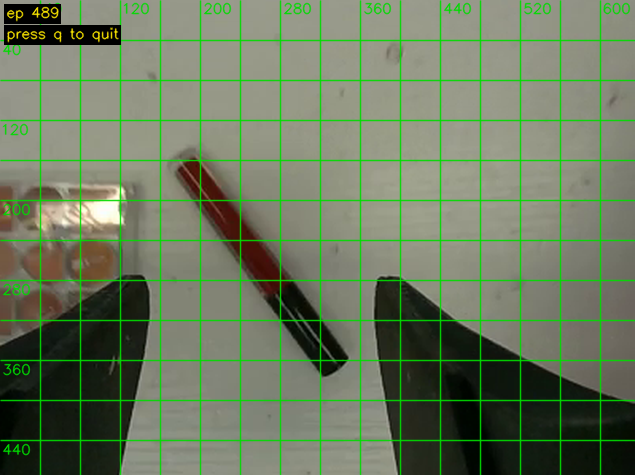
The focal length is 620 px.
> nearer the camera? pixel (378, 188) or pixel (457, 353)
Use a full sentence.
Out of pixel (378, 188) and pixel (457, 353), closest to the camera is pixel (457, 353).
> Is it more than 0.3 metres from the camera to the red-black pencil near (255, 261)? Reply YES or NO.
NO
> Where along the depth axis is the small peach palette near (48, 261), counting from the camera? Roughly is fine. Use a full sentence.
Looking through the camera, the small peach palette near (48, 261) is about 0.25 metres away.
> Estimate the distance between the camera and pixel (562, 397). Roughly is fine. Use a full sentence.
From the look of it, pixel (562, 397) is 0.08 metres from the camera.
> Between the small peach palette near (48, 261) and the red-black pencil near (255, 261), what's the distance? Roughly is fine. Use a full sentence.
As the crow flies, the small peach palette near (48, 261) to the red-black pencil near (255, 261) is 0.08 metres.
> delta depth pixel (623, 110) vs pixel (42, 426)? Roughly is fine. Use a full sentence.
The depth gap between pixel (42, 426) and the farther pixel (623, 110) is 0.16 metres.
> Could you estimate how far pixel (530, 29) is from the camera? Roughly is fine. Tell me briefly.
Pixel (530, 29) appears at a camera distance of 0.25 metres.
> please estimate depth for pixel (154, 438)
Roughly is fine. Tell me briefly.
The camera sees pixel (154, 438) at a depth of 0.25 metres.
